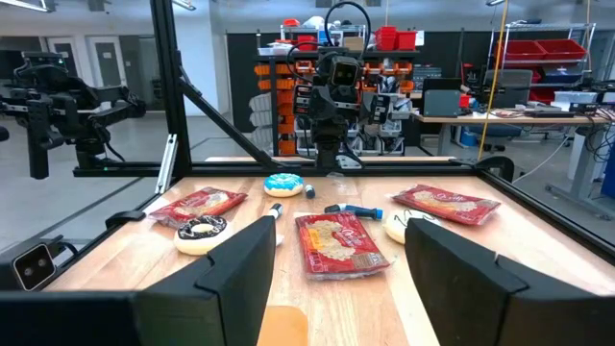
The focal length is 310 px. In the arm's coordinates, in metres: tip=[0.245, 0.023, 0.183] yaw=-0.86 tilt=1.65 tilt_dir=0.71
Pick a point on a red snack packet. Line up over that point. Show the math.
Red snack packet: at (342, 256)
Where the gripper would land: below the image
Gap right in the image ~ 0.029 m
Gap up in the image ~ 0.262 m
Image right, in the arm's axes = (cos(yaw), sin(yaw)) = (cos(-0.86), sin(-0.86)) = (0.652, -0.758)
Image up, in the arm's axes = (-sin(yaw), cos(yaw)) = (0.758, 0.652)
Move = gap right * image right + gap up * image up = 0.029 * (0.652, -0.758) + 0.262 * (0.758, 0.652) = (0.218, 0.149) m
Goal = tip + move = (0.245, 0.023) + (0.218, 0.149) = (0.463, 0.172) m
Distance to move = sqrt(0.218**2 + 0.149**2) = 0.264 m
Lined up before moving (within 0.02 m)? 0.264 >= 0.02, so no
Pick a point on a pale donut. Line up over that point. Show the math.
Pale donut: at (204, 234)
Where the gripper would land: below the image
Gap right in the image ~ -0.164 m
Gap up in the image ~ 0.302 m
Image right, in the arm's axes = (cos(yaw), sin(yaw)) = (cos(-0.86), sin(-0.86)) = (0.652, -0.758)
Image up, in the arm's axes = (-sin(yaw), cos(yaw)) = (0.758, 0.652)
Move = gap right * image right + gap up * image up = -0.164 * (0.652, -0.758) + 0.302 * (0.758, 0.652) = (0.122, 0.321) m
Goal = tip + move = (0.245, 0.023) + (0.122, 0.321) = (0.367, 0.344) m
Distance to move = sqrt(0.122**2 + 0.321**2) = 0.343 m
Lined up before moving (within 0.02 m)? 0.343 >= 0.02, so no
